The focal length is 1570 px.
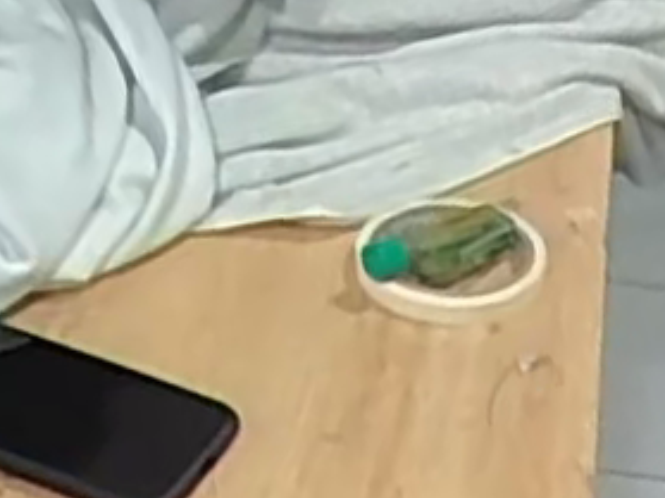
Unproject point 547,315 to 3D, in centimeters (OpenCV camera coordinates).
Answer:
(10.6, 3.3, 77.0)

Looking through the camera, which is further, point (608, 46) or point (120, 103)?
point (608, 46)

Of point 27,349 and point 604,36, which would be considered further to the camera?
point 604,36

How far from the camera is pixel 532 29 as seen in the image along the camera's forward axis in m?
0.97

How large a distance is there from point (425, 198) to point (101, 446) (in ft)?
0.83

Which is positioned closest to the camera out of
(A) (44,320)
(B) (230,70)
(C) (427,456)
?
(C) (427,456)

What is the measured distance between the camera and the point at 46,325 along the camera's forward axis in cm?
76.2

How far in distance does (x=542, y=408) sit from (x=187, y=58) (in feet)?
1.02

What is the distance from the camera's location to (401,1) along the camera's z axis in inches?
38.58

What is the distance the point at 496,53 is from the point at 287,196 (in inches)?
7.28

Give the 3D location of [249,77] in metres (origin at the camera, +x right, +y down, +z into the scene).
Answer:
(-0.048, -0.099, 0.916)

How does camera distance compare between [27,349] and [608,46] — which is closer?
[27,349]

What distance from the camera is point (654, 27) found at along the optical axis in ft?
3.27

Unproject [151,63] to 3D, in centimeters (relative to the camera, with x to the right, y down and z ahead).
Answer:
(-9.9, -10.2, 87.2)

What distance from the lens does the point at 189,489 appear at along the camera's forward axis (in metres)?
0.68

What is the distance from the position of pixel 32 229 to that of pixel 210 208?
99mm

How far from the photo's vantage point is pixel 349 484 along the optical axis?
0.68 metres

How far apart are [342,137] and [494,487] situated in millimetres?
284

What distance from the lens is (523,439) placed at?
70.2 centimetres

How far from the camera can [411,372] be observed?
0.74 meters

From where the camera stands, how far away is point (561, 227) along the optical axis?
83.2 centimetres

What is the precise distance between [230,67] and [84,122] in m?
0.14

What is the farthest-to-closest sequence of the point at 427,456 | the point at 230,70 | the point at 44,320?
the point at 230,70 → the point at 44,320 → the point at 427,456
